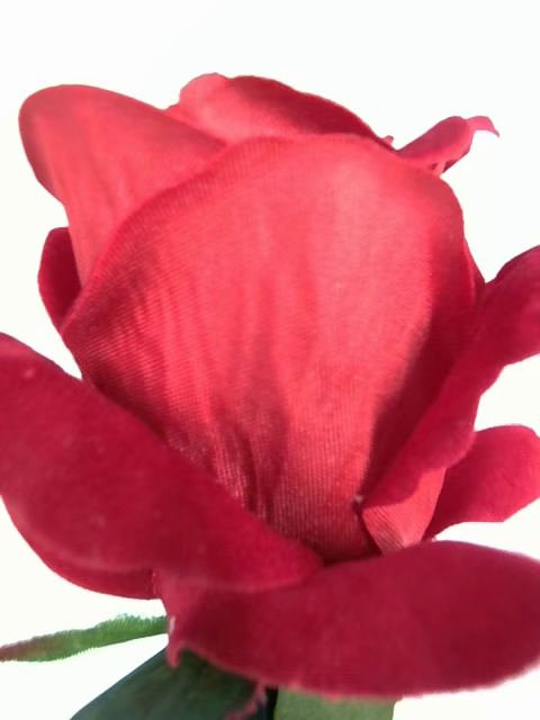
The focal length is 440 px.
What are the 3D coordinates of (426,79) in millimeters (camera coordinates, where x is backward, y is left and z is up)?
(-281, -104, 181)

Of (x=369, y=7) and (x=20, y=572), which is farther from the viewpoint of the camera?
(x=369, y=7)

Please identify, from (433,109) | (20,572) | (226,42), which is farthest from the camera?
(433,109)

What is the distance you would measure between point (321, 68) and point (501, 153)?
0.139 metres

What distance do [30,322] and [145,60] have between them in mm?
146

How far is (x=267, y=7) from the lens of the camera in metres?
0.246

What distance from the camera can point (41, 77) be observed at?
0.684ft

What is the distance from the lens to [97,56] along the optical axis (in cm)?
21.7

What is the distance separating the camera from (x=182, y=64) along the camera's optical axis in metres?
0.230

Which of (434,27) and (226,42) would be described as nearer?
(226,42)

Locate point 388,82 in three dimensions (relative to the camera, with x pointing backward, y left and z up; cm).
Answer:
(-27.1, -7.7, 17.3)

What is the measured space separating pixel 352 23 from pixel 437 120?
0.257ft

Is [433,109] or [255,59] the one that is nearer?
[255,59]

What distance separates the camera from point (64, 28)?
21.2 cm

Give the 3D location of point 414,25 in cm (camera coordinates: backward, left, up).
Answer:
(-27.9, -9.6, 21.5)

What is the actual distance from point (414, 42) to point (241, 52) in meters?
0.119

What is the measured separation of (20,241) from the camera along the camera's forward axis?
0.204 m

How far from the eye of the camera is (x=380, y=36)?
0.270 meters

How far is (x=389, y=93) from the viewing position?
0.271 meters

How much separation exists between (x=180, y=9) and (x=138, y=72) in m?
0.044

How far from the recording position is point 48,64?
0.689 feet

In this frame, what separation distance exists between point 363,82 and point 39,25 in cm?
17.7

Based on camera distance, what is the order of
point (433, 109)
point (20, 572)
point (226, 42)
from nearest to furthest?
point (20, 572)
point (226, 42)
point (433, 109)
